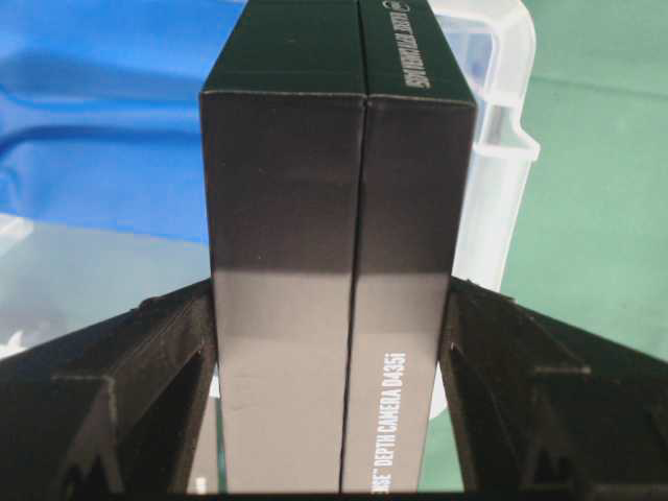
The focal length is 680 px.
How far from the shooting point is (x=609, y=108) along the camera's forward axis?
41.9cm

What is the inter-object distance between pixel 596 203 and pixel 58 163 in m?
0.341

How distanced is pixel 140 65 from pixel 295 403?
0.293 metres

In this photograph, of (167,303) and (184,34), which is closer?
(167,303)

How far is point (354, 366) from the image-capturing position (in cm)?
14.8

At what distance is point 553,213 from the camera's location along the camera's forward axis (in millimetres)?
449

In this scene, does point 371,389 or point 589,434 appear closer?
point 589,434

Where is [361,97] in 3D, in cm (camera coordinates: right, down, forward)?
(0.5, -2.6, 10.8)

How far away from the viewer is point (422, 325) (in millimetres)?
141

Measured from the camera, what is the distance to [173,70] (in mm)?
385

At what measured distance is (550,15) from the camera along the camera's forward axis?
398mm

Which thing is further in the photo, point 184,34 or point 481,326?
point 184,34

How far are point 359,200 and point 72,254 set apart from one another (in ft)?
1.173

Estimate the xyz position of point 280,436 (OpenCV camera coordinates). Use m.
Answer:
(-0.012, 0.041, 0.158)

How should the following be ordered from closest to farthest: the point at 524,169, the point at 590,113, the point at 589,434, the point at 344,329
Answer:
the point at 589,434, the point at 344,329, the point at 524,169, the point at 590,113

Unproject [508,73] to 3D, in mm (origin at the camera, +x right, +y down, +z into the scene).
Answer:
(68, -71, 257)

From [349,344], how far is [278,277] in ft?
0.084

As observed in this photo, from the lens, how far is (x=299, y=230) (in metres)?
0.121

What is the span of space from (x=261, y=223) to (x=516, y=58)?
173 millimetres

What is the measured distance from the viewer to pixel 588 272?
1.528ft

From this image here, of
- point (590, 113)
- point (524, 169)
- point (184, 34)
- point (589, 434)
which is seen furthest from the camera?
point (590, 113)

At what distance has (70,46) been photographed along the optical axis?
0.385 meters

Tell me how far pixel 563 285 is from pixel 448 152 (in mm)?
385
